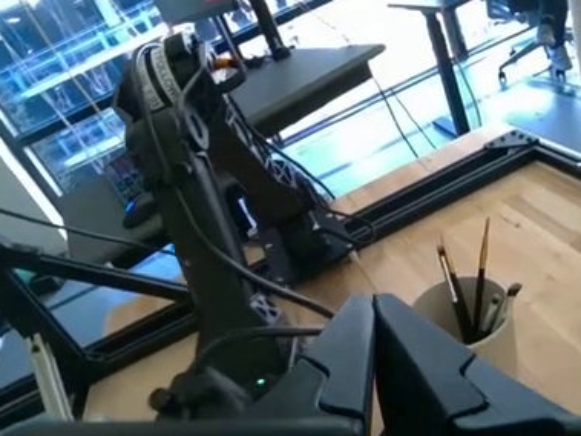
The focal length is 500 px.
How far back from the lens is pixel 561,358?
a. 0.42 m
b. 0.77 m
a.
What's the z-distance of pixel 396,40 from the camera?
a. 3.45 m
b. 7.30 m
a.
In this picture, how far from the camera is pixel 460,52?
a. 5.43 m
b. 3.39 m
b.
